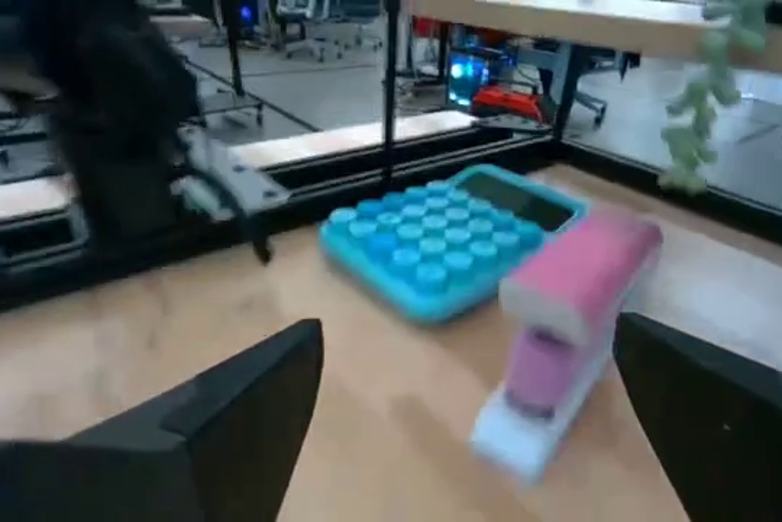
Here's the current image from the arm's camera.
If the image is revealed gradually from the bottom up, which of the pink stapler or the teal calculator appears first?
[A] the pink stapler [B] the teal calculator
A
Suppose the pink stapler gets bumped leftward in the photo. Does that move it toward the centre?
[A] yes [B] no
A
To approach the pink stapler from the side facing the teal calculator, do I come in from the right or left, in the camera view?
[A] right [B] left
B
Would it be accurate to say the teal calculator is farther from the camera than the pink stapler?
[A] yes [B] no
A
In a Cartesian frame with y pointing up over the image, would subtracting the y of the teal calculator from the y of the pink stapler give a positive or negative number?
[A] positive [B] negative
B
